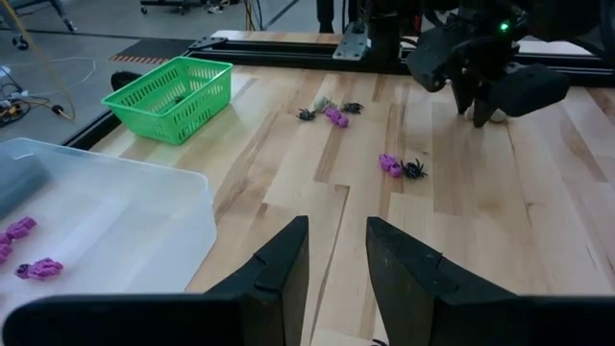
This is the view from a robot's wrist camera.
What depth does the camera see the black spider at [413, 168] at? 35.2 centimetres.
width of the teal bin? 16.3 centimetres.
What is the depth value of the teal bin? 48.2 centimetres.
